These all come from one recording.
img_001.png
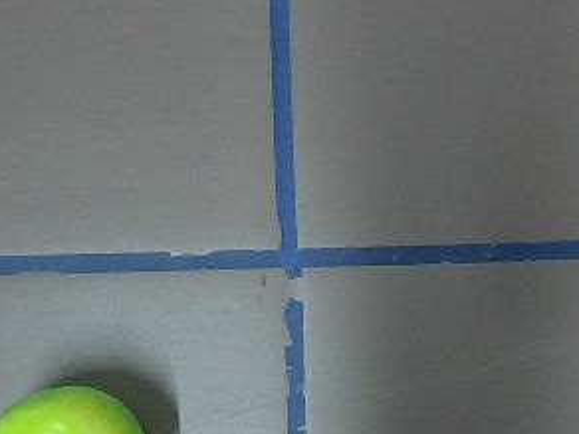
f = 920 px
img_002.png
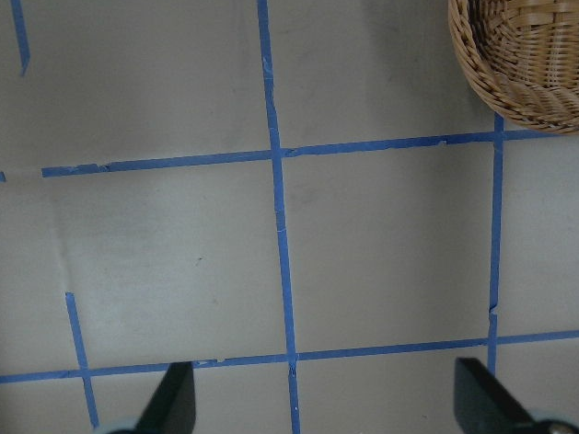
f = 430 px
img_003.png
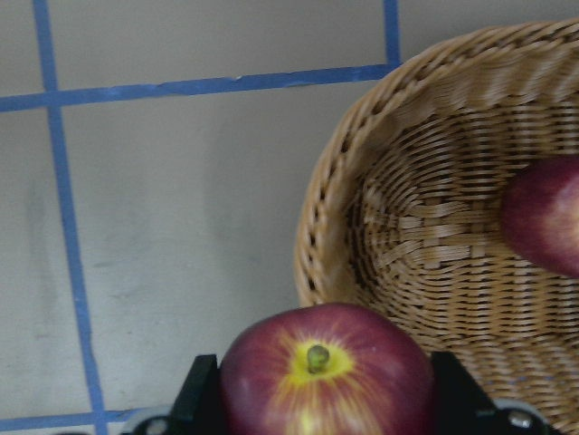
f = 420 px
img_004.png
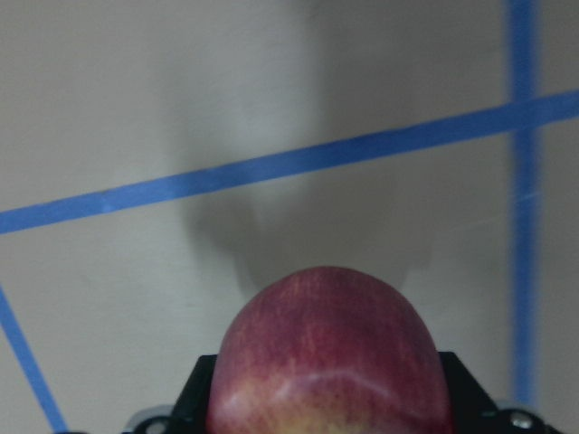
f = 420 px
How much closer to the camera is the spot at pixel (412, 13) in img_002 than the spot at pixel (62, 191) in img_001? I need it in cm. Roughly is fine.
7
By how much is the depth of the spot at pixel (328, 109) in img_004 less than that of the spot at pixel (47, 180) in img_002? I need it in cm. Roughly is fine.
30
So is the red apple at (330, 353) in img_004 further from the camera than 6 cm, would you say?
yes
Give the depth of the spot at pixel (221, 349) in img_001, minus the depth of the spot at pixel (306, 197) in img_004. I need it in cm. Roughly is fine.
32
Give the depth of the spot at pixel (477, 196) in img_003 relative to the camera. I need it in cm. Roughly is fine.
29
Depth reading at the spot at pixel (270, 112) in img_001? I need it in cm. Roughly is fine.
48
